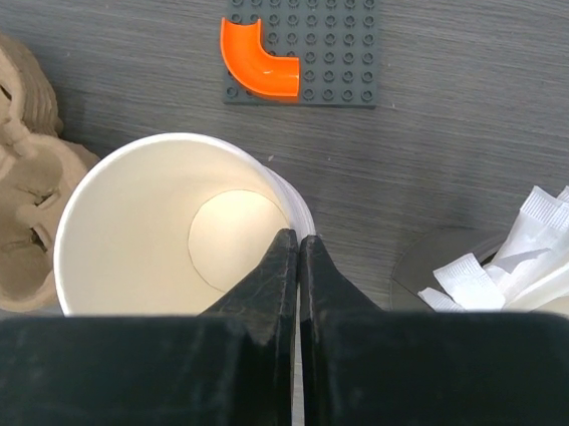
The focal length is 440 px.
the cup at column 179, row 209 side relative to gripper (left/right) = left
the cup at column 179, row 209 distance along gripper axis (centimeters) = 3.2
